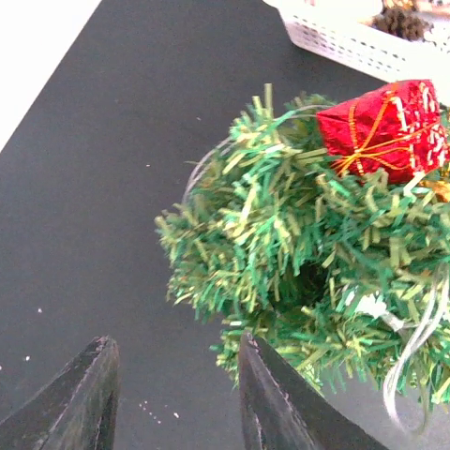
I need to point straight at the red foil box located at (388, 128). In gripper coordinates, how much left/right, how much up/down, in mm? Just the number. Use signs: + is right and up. 74, 46
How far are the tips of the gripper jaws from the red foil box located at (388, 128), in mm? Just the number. 108
